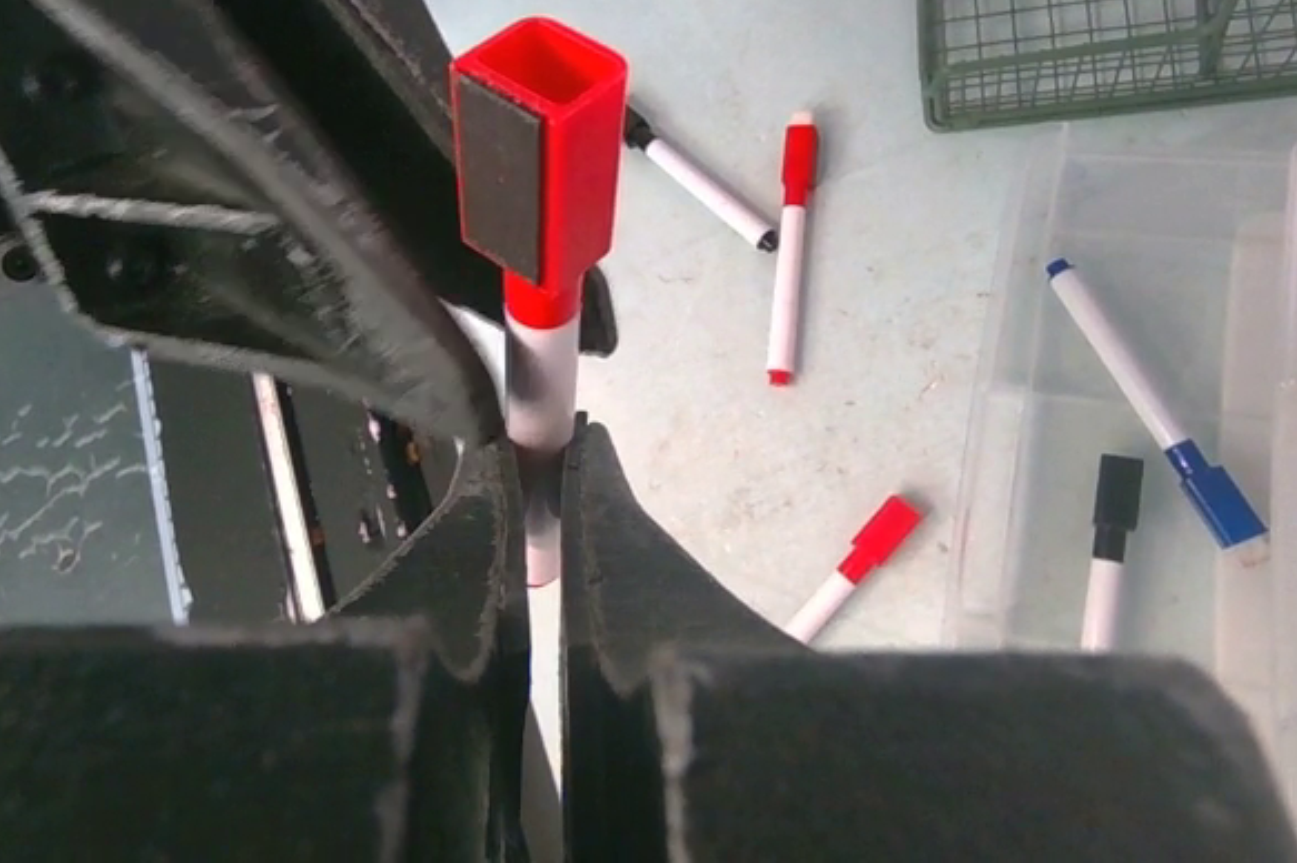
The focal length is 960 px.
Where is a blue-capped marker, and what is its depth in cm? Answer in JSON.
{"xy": [1233, 523], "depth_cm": 28.8}
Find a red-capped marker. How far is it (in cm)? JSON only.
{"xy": [802, 134], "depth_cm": 38.1}
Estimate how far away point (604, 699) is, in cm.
4.2
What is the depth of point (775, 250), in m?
0.385
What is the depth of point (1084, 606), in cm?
31.5
